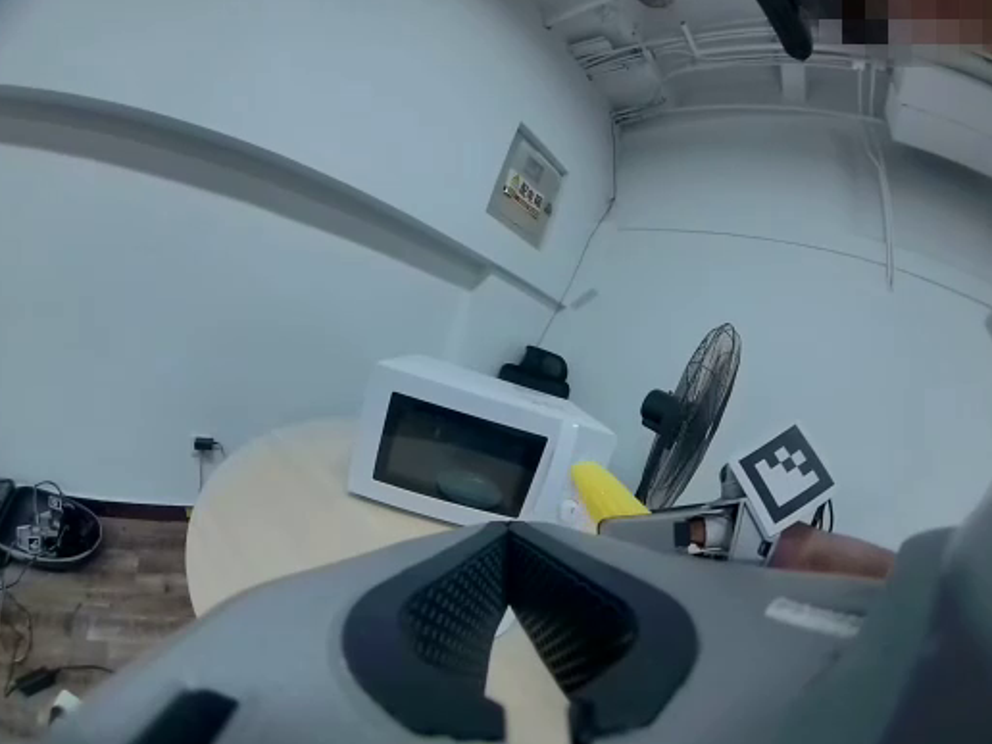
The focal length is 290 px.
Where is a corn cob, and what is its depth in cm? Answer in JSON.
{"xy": [604, 496], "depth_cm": 25.7}
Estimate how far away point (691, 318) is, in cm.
140.4
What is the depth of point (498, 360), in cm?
169.7
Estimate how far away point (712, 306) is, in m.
1.331
